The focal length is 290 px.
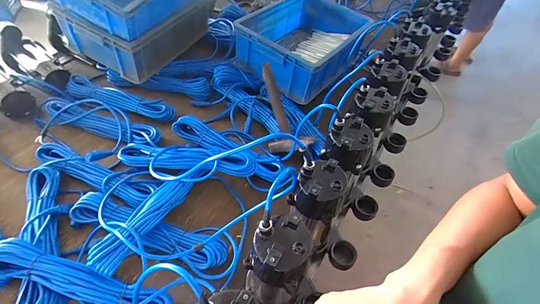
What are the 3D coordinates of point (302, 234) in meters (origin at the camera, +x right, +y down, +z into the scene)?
(0.048, 0.123, 0.438)

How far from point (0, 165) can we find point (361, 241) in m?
1.503

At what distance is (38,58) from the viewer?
97.8 cm

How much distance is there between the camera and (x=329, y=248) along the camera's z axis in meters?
0.642

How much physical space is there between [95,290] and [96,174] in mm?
297

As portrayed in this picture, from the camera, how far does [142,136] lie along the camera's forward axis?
803 millimetres

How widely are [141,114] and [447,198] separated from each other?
71.81 inches

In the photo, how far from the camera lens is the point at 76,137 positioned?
0.890 m

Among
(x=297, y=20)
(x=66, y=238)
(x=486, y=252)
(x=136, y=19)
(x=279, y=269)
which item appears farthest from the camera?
(x=297, y=20)

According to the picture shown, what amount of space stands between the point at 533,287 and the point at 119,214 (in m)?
0.691

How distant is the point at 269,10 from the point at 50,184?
2.712 feet

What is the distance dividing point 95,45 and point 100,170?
0.398m

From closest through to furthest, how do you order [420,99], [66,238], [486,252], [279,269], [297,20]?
[486,252]
[279,269]
[66,238]
[420,99]
[297,20]

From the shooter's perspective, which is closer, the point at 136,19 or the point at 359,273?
the point at 136,19

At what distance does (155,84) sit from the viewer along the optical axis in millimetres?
976

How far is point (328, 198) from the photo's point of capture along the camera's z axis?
48.2cm

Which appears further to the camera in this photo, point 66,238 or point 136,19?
point 136,19

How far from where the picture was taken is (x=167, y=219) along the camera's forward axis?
706 mm

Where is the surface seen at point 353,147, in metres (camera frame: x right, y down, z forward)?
(0.158, -0.009, 0.557)

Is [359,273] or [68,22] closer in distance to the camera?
[68,22]

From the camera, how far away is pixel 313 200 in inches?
18.92

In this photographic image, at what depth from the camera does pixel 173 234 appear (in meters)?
0.631

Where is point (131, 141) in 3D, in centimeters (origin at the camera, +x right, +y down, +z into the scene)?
(-37.8, -2.9, 79.9)
